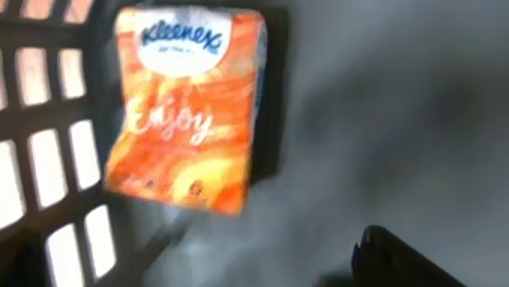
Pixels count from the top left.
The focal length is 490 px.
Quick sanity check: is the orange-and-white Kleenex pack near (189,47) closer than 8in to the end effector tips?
yes
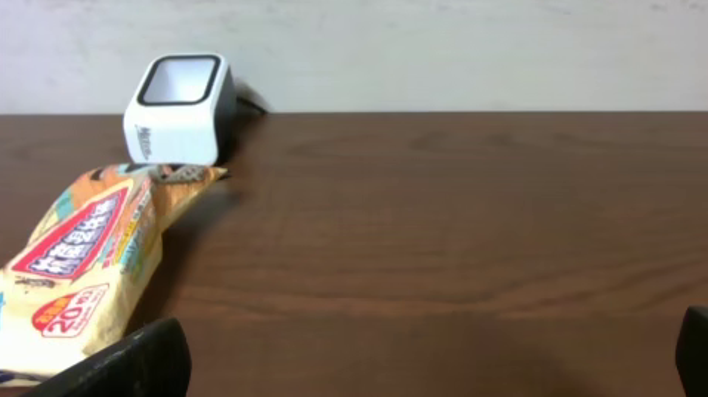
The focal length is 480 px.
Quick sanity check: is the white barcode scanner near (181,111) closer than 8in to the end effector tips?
no
